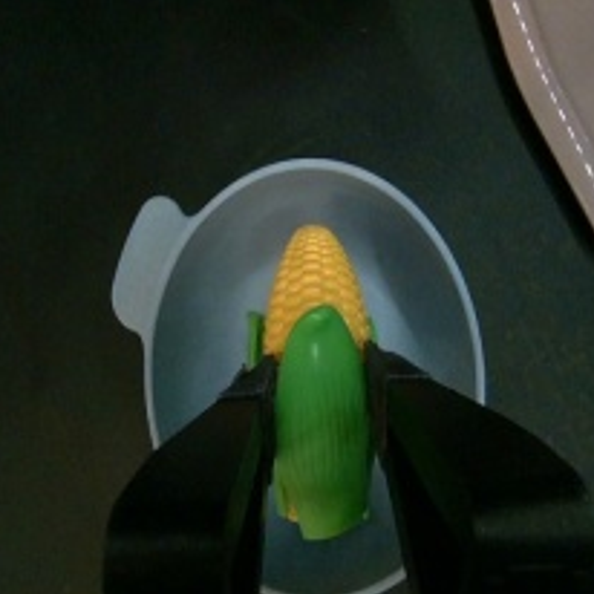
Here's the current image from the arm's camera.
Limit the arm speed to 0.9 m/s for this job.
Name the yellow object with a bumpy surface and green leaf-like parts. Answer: a toy ear of corn
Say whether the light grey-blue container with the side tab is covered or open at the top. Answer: It is open at the top.
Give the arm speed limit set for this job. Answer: The arm speed limit is 0.9 m/s.
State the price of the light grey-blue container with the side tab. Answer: can't tell from the photo
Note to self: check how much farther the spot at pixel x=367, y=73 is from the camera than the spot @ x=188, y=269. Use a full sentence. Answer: The spot at pixel x=367, y=73 is more remote from the camera than the spot @ x=188, y=269 by 4.1 cm.
